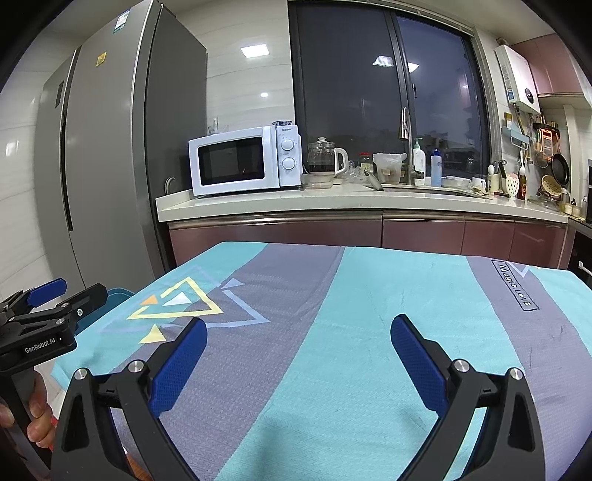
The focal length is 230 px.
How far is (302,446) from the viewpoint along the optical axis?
119 millimetres

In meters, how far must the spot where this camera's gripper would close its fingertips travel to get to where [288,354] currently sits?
0.10

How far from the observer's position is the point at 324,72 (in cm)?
102.5

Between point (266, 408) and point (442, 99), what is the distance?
5.972 ft

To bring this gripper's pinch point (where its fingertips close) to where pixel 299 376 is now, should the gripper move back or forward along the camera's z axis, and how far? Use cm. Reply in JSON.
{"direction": "forward", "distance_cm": 5.6}

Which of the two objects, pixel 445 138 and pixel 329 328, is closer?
pixel 329 328

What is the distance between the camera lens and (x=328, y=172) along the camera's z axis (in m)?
1.05

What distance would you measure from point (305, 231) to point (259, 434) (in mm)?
593

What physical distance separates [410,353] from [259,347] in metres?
0.17

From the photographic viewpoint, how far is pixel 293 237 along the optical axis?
69.0cm

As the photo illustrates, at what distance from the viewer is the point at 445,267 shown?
34.8 cm

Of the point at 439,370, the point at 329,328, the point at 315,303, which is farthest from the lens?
the point at 315,303

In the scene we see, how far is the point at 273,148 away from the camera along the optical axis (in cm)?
76.6

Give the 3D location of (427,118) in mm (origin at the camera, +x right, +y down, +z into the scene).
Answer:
(870, -909, 1125)

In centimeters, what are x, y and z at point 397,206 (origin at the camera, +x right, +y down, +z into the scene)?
(31.0, -15.0, 64.3)

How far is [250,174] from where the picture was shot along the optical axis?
0.82m

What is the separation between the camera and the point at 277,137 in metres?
0.77

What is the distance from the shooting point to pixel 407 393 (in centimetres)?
15.2

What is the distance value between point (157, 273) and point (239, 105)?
37.51 inches

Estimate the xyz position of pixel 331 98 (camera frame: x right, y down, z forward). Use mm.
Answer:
(200, -923, 1095)

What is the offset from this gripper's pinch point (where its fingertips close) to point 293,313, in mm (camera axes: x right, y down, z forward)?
(-5, 36, 147)

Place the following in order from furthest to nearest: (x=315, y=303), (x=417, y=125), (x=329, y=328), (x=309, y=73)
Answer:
(x=417, y=125), (x=309, y=73), (x=315, y=303), (x=329, y=328)

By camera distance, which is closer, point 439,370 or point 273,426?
point 439,370

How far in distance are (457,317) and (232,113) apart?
4.252 feet

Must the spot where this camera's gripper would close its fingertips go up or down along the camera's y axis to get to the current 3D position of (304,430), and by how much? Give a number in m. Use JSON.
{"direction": "down", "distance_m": 0.095}

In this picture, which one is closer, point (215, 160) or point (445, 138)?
point (215, 160)

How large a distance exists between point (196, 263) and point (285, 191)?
474 millimetres
